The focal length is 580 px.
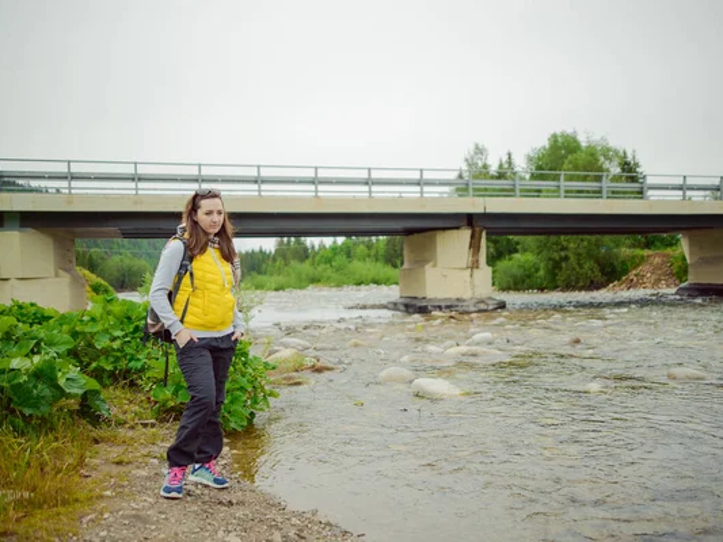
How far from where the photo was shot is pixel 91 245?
213 feet

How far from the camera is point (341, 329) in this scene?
1647cm

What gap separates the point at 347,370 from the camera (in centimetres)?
876

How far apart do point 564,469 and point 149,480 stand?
2.76 meters

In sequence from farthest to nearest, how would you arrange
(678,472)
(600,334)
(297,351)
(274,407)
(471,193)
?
1. (471,193)
2. (600,334)
3. (297,351)
4. (274,407)
5. (678,472)

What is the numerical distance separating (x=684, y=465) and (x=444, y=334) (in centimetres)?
1000

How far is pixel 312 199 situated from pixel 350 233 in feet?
23.1

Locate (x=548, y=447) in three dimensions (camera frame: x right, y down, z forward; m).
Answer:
(1.47, 1.39, 4.56)

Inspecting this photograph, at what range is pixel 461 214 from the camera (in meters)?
22.4

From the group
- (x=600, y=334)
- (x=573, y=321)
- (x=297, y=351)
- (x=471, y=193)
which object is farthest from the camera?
(x=471, y=193)

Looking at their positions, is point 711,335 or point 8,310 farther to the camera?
point 711,335

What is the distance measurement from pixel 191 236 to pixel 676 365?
7.61 meters

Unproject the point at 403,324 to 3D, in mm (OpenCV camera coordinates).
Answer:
(1262, 1604, 17475)

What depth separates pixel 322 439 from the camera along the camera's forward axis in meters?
4.99

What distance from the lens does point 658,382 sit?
7.12m

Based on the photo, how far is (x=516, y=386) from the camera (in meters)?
7.11

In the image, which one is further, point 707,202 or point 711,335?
point 707,202

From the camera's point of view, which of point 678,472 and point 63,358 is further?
point 63,358

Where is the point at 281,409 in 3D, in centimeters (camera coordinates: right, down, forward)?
(-84, 145, 612)

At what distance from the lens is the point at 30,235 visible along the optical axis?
709 inches

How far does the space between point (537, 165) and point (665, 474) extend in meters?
58.4

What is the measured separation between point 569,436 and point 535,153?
194 feet

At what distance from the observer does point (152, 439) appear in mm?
4588
